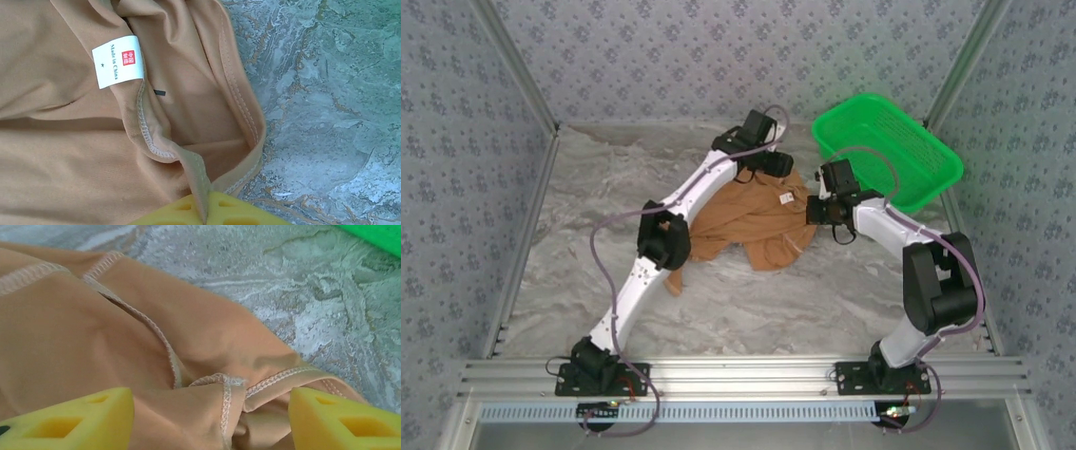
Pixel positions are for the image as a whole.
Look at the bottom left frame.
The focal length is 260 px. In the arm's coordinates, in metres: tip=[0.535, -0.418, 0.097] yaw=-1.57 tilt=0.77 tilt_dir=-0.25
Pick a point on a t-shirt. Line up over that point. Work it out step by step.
T-shirt: at (224, 390)
Going straight down, the gripper lands at: (192, 396)
Gap right in the picture ~ 0.016 m
Gap up in the picture ~ 0.003 m
Picture right, in the arm's axes = (cos(yaw), sin(yaw)) = (cos(-1.57), sin(-1.57)) = (0.001, -1.000)
Picture up, in the arm's axes = (-sin(yaw), cos(yaw)) = (1.000, 0.001)
Move = gap right * picture right + gap up * picture up = 0.016 * (0.001, -1.000) + 0.003 * (1.000, 0.001) = (0.003, -0.016) m
New position = tip + move = (0.535, -0.418) + (0.003, -0.016) = (0.538, -0.434) m
Distance to move = sqrt(0.003**2 + (-0.016)**2) = 0.016 m
Lined up before moving (within 0.02 m)? 0.016 < 0.02, so yes
